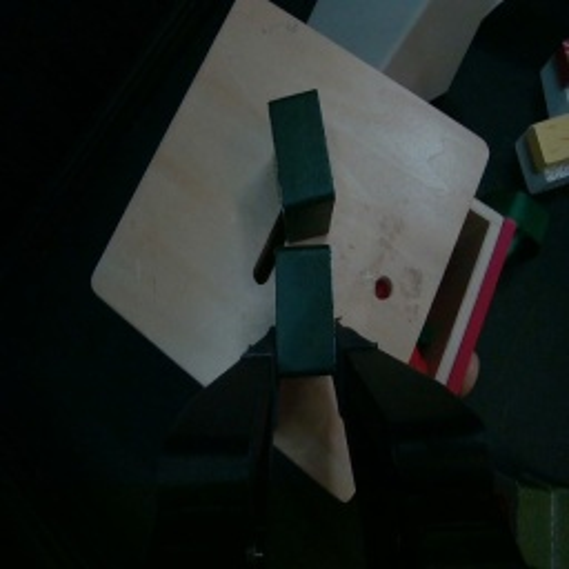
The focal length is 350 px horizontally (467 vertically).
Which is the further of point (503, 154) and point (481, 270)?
point (503, 154)

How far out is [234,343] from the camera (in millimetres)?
160

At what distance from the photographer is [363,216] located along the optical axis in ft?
0.530

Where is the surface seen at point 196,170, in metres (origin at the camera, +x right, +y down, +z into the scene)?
(-0.043, -0.043, 0.170)

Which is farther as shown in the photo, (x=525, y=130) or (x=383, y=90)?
(x=525, y=130)

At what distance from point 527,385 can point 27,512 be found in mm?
357

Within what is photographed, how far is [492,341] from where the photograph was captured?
0.810 feet

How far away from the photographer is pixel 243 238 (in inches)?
6.47

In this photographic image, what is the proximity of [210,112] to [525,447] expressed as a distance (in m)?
0.260

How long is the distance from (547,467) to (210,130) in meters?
0.272

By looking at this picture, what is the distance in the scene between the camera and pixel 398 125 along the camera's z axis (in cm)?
16.6

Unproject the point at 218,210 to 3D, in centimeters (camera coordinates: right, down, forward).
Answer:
(-3.2, -2.8, 16.7)

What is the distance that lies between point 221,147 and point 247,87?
2.7 cm

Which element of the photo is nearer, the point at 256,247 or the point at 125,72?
the point at 256,247

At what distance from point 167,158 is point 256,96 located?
50mm

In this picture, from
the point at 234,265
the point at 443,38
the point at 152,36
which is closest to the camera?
the point at 234,265

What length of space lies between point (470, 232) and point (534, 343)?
0.358 ft

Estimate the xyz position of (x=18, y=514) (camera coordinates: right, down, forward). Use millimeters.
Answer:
(-186, 119, 241)

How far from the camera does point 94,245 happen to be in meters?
0.275

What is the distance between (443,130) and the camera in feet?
0.540

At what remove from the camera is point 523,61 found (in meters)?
0.272

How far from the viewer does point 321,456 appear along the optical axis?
15.2 centimetres

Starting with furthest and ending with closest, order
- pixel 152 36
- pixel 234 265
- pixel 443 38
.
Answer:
1. pixel 152 36
2. pixel 443 38
3. pixel 234 265
